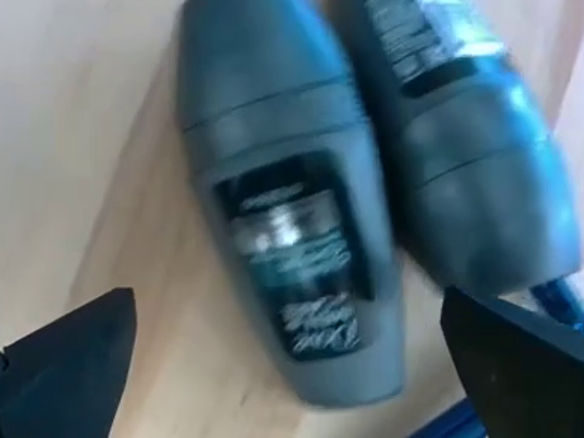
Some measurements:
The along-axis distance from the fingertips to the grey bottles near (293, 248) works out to 0.009 m.
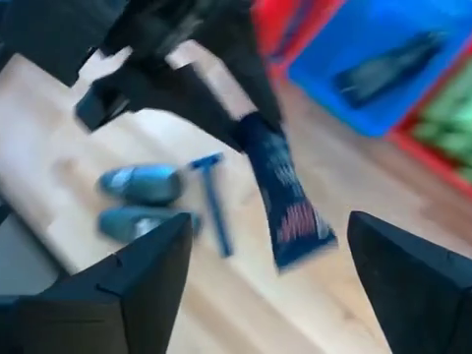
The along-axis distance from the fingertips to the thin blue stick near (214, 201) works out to 0.232 m.
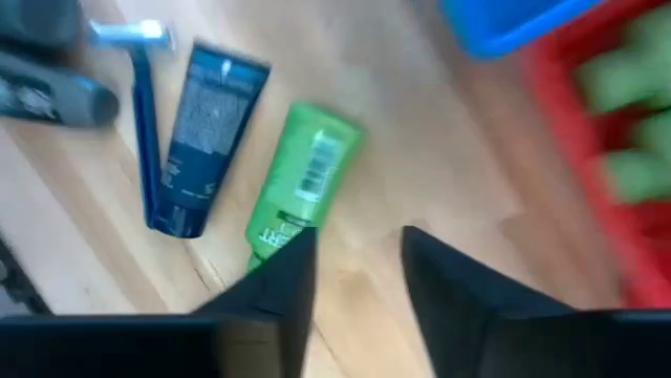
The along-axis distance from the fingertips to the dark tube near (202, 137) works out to 0.083 m.
